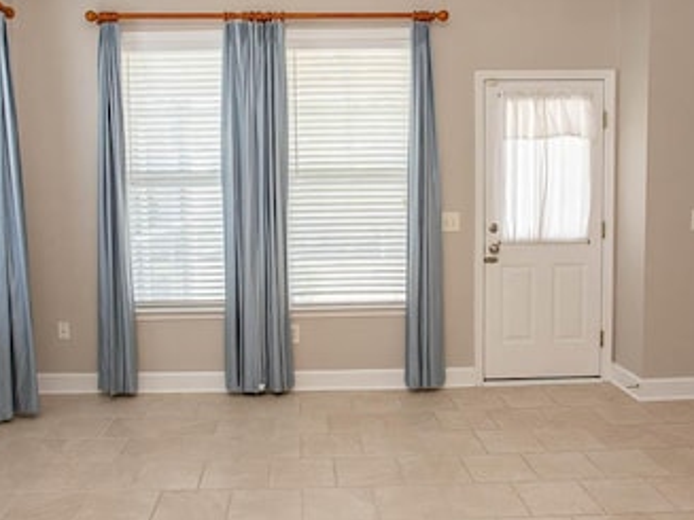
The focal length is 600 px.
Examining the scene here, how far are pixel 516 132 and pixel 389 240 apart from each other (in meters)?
1.20

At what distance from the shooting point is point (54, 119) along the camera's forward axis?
13.2 feet

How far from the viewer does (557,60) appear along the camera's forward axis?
426cm

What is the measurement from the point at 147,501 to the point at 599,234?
347 cm

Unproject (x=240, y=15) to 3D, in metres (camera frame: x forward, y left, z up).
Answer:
(3.95, 0.73, 1.67)

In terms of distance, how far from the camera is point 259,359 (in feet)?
13.7

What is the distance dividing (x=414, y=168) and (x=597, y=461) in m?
2.07

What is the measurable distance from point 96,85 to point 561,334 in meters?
3.77

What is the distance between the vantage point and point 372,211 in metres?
4.31

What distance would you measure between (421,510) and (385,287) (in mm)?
1840

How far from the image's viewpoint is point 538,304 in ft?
14.6

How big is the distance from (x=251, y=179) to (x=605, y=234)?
2.58 m

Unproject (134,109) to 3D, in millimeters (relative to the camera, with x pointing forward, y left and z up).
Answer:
(4095, 1506, 1071)

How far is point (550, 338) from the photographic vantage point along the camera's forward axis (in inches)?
177

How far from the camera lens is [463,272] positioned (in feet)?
14.4

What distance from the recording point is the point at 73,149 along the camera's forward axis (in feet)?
13.3

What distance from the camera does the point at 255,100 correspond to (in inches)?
157

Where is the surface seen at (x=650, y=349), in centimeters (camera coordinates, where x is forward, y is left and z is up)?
(415, -202, -58)
